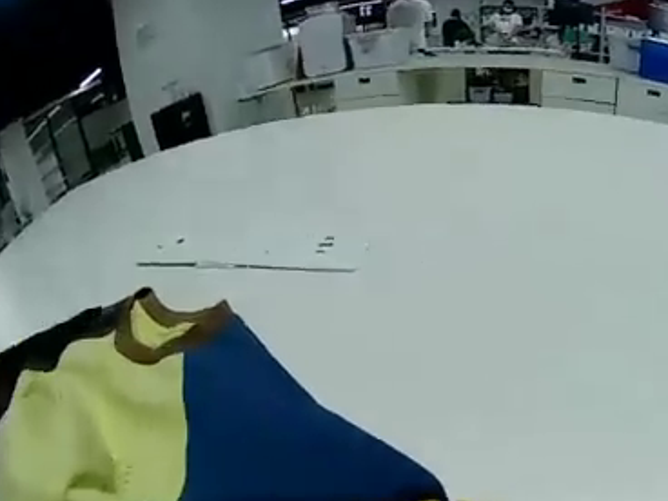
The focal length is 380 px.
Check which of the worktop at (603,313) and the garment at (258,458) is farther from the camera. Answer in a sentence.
Between the worktop at (603,313) and the garment at (258,458), the one lying at greater depth is the worktop.
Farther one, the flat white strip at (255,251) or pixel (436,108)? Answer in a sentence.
Seen from the camera, of the flat white strip at (255,251) and pixel (436,108) the further one is pixel (436,108).
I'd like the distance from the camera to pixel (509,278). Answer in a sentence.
The camera sees pixel (509,278) at a depth of 23.3 cm.
